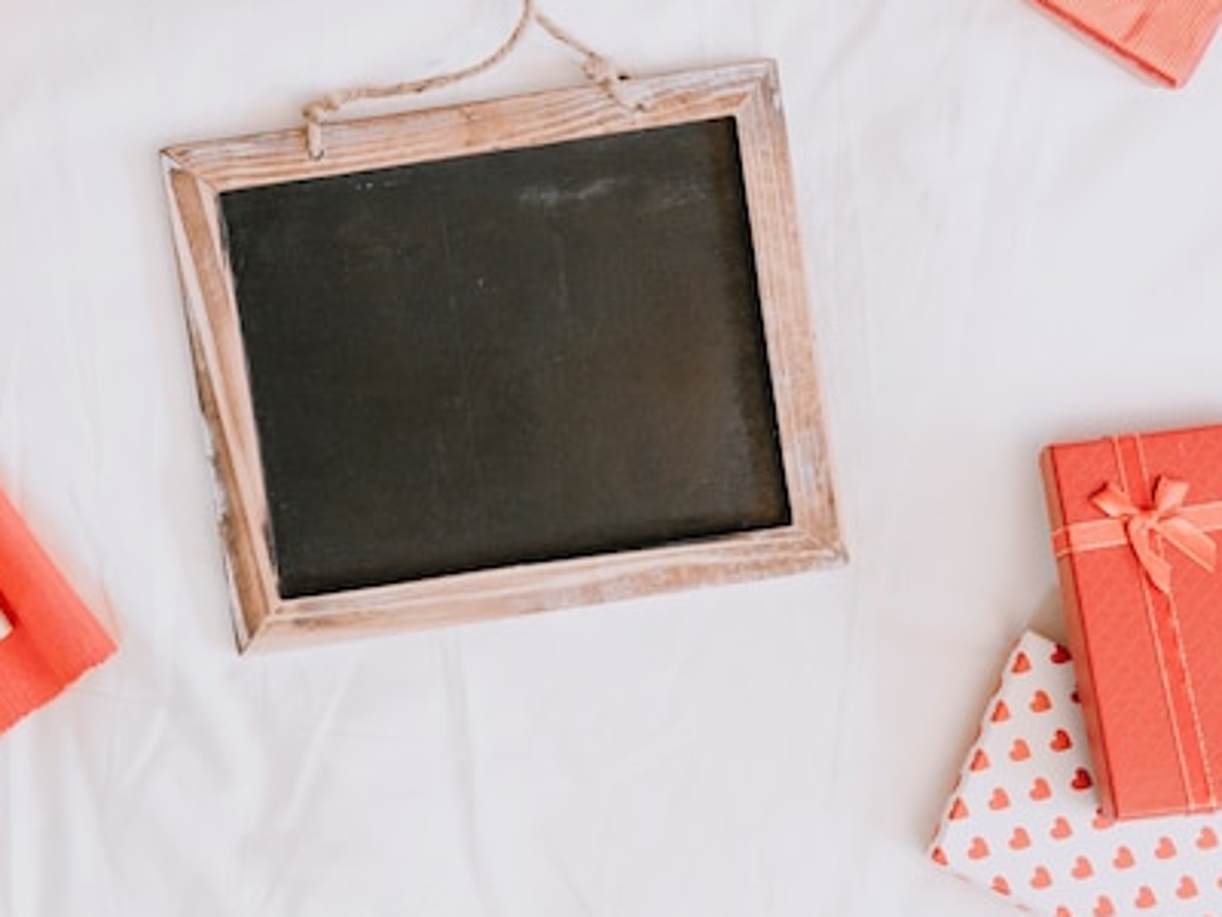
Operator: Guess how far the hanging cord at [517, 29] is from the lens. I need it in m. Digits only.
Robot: 0.949
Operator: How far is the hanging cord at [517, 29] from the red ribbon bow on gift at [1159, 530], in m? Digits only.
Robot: 0.322
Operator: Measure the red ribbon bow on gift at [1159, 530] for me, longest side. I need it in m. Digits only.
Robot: 0.055
